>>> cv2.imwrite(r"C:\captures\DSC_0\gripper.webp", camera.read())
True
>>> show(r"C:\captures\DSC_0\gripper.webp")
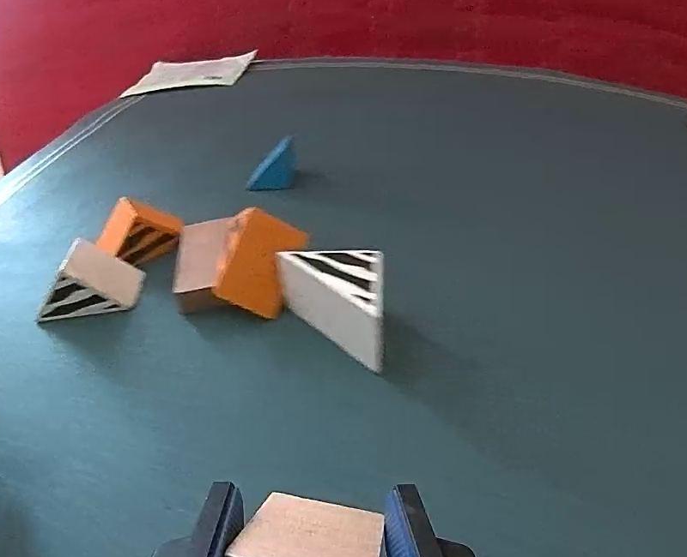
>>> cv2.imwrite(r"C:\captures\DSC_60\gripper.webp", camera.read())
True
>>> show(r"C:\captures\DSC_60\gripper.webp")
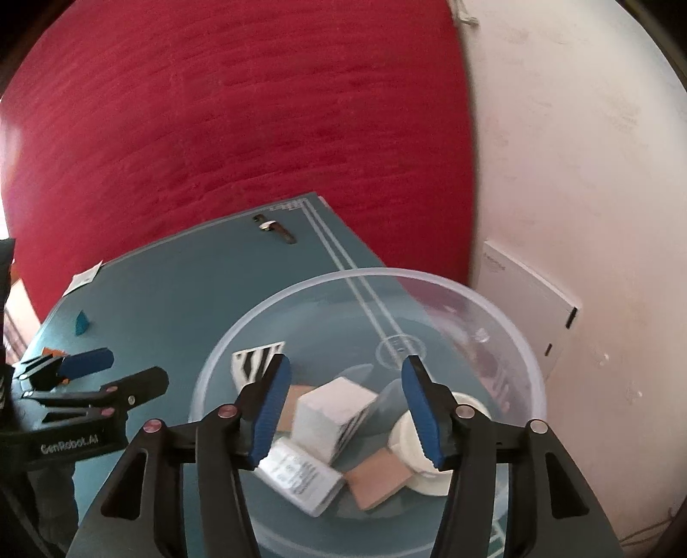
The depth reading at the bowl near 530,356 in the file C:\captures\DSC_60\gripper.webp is 13.8 centimeters.
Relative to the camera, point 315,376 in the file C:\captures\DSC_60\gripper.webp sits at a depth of 19.3 centimeters.
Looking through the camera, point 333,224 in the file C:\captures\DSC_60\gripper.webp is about 43.1 centimeters away.
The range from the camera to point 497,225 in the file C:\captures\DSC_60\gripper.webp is 70.0 centimeters.
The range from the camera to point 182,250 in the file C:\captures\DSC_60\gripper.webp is 45.4 centimeters.
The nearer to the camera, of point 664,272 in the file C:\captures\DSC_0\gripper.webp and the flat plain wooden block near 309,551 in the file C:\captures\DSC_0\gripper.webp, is the flat plain wooden block near 309,551 in the file C:\captures\DSC_0\gripper.webp.
